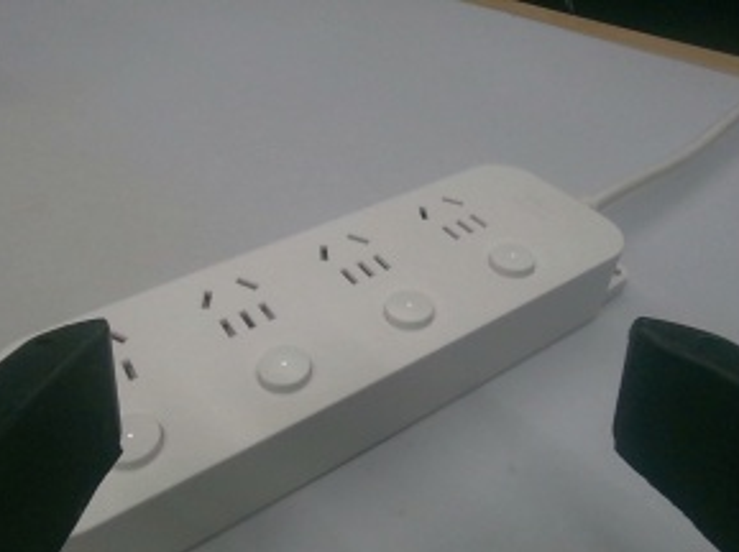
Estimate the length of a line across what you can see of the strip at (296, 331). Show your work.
True size ≈ 7.3 cm
Edge pixels: (251, 250), (363, 451)
Apparent size = √((363 − 251)² + (451 − 250)²) = 230 px
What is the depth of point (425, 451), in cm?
16.6
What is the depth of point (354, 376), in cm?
14.7
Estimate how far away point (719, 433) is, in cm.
7.2
